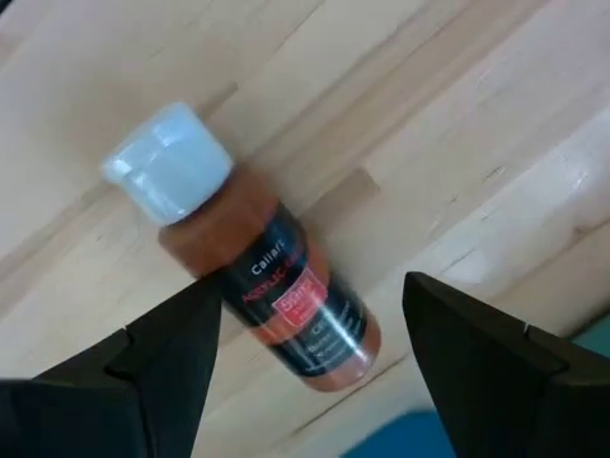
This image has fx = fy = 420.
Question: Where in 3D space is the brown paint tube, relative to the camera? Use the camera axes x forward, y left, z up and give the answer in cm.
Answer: (10.3, 1.2, -0.3)

